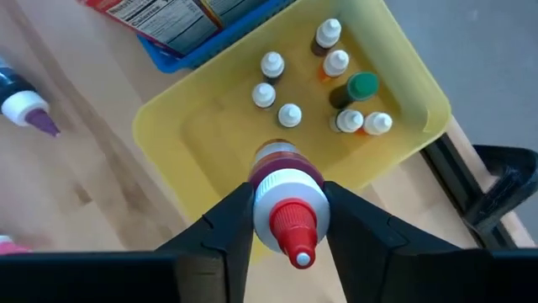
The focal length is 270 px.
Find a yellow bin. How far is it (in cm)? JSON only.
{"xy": [203, 129], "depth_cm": 24.4}
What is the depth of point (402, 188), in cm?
24.9
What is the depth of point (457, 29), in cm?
108.0
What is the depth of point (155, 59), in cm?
18.4
